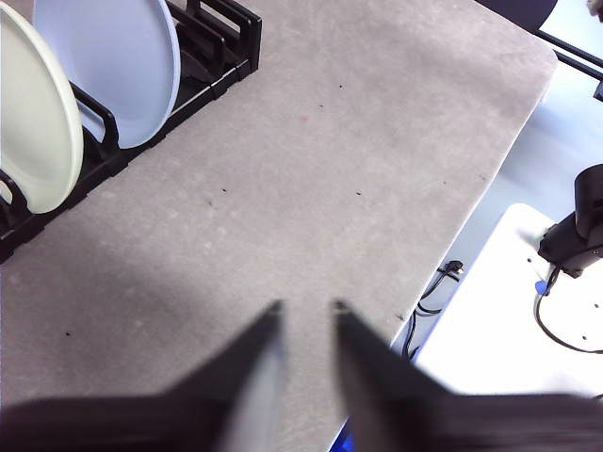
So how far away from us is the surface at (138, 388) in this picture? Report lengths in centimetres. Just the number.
38.5
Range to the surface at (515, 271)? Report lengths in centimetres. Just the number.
51.7
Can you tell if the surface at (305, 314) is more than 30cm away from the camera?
Yes
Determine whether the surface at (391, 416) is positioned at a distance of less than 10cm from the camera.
Yes
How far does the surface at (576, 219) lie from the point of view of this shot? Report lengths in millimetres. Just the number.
477
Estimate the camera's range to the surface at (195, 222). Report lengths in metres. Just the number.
0.472
